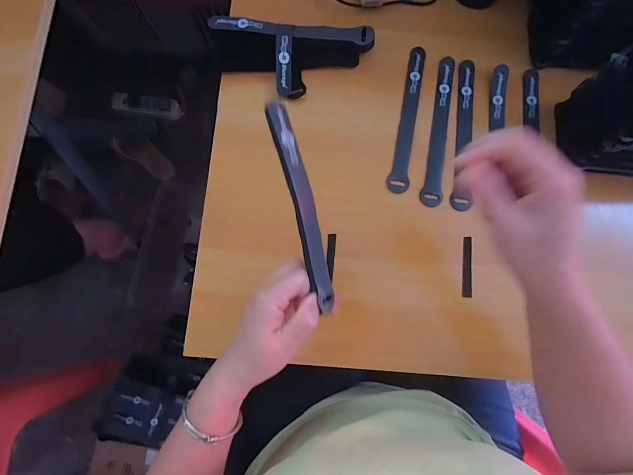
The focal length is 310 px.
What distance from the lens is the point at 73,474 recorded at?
2.740ft

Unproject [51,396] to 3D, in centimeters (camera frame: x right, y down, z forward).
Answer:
(-55.8, 33.5, 68.0)

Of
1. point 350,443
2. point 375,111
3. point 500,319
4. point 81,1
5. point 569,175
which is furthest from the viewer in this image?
point 81,1

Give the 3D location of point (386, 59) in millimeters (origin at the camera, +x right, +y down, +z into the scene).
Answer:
(96, -243, 414)

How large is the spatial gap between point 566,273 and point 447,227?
6.28 inches

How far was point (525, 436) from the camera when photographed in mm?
423

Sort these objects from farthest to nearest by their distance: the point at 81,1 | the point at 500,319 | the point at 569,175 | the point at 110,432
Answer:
the point at 81,1 > the point at 110,432 > the point at 500,319 > the point at 569,175

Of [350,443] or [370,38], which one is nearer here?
[350,443]

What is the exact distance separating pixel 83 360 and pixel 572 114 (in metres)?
1.14

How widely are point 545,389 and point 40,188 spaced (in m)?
1.19

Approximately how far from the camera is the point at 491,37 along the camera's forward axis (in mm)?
431

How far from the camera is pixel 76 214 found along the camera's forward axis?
0.93 meters

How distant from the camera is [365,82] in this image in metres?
0.41

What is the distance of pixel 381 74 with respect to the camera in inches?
16.17

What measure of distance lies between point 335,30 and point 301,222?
275 mm

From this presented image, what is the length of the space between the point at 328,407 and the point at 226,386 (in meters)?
0.15

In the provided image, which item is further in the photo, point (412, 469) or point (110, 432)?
point (110, 432)

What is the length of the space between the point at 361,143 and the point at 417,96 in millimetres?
98

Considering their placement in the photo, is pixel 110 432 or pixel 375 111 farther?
pixel 110 432

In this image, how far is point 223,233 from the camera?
1.242 feet

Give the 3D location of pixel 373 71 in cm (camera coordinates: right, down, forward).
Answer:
(7.8, -22.4, 41.2)

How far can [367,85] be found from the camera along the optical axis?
412 millimetres

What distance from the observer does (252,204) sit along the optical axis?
1.287ft
